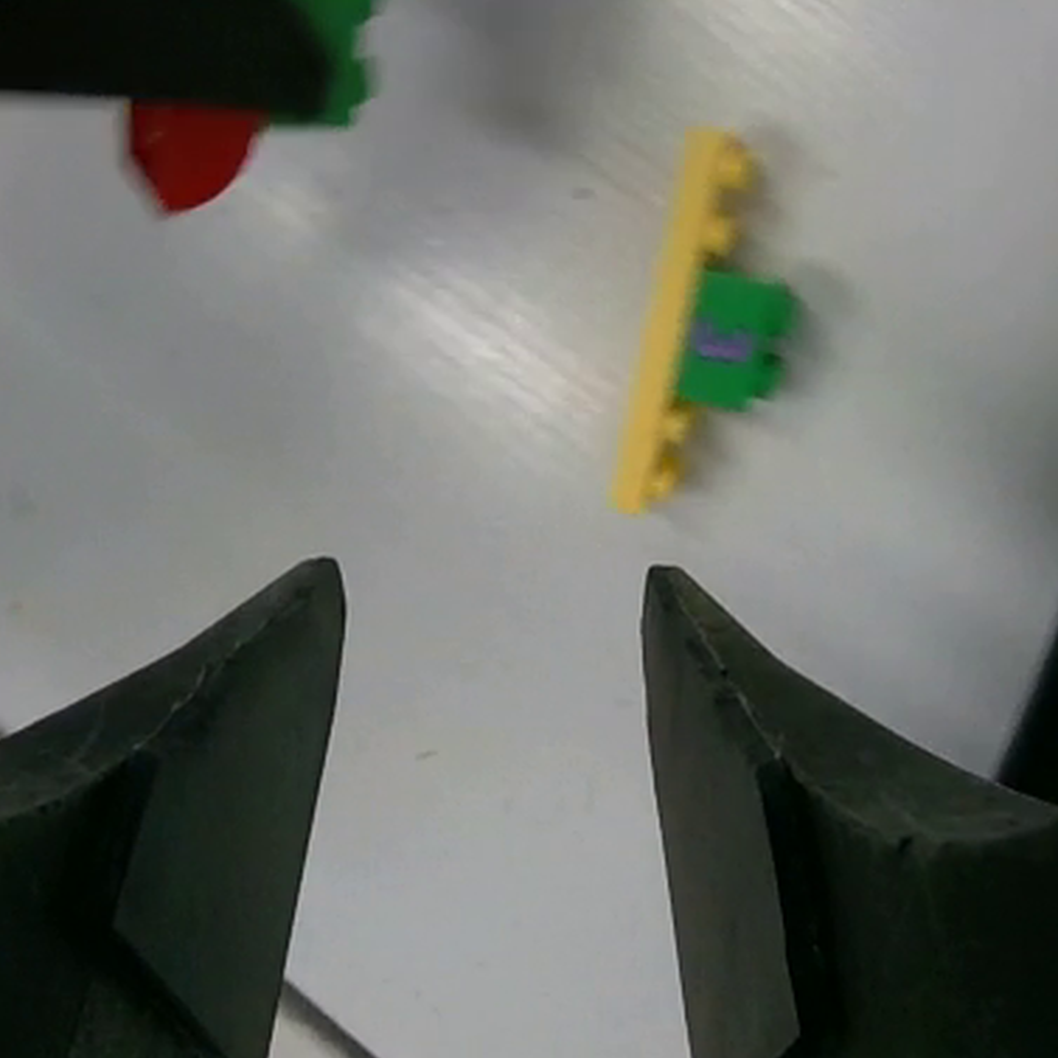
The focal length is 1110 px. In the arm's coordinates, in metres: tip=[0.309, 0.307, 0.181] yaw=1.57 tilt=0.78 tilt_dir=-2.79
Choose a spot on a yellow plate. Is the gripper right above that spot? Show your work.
Yellow plate: at (680, 321)
Spot straight below the gripper: (711, 431)
Error right in the image ≈ -0.002 m
Error up in the image ≈ 0.031 m
Image right, in the arm's axes = (cos(yaw), sin(yaw)) = (cos(1.57), sin(1.57)) = (0.001, 1.000)
Image up, in the arm's axes = (-sin(yaw), cos(yaw)) = (-1.000, 0.001)
Move = error right × image right + error up × image up = -0.002 × (0.001, 1.000) + 0.031 × (-1.000, 0.001) = (-0.031, -0.002) m
Target = tip + move = (0.309, 0.307) + (-0.031, -0.002) = (0.278, 0.305) m
Length of the move = √((-0.031)² + (-0.002)²) = 0.031 m
Lined up (within 0.02 m)? 0.031 ≥ 0.02, so no
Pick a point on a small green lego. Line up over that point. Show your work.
Small green lego: at (736, 335)
Spot straight below the gripper: (711, 431)
Error right in the image ≈ 0.011 m
Error up in the image ≈ 0.028 m
Image right, in the arm's axes = (cos(yaw), sin(yaw)) = (cos(1.57), sin(1.57)) = (0.001, 1.000)
Image up, in the arm's axes = (-sin(yaw), cos(yaw)) = (-1.000, 0.001)
Move = error right × image right + error up × image up = 0.011 × (0.001, 1.000) + 0.028 × (-1.000, 0.001) = (-0.028, 0.011) m
Target = tip + move = (0.309, 0.307) + (-0.028, 0.011) = (0.281, 0.318) m
Length of the move = √((-0.028)² + 0.011²) = 0.030 m
Already lined up (within 0.02 m)? 0.030 ≥ 0.02, so no
